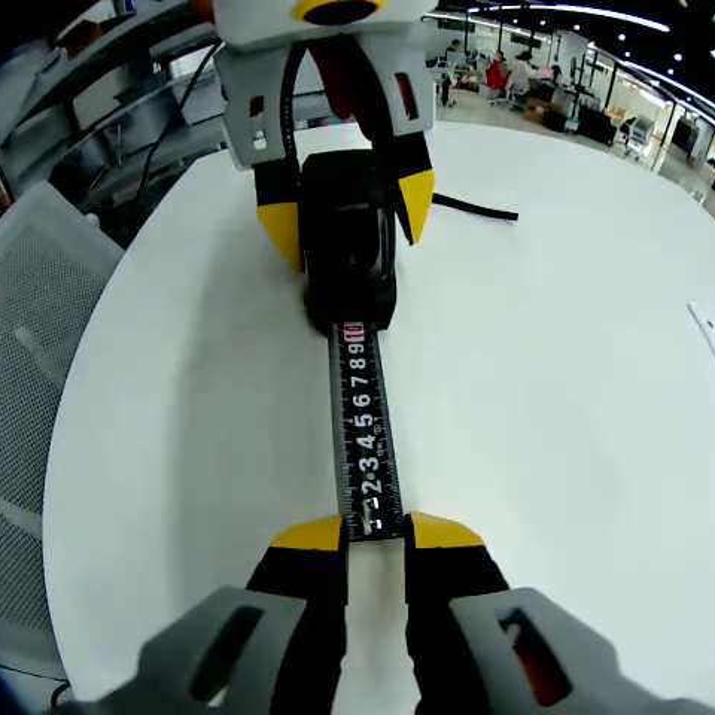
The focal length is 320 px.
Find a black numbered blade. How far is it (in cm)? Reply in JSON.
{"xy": [367, 480], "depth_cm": 12.0}
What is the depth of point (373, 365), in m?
0.15
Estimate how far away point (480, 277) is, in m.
0.20
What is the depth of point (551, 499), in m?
0.13
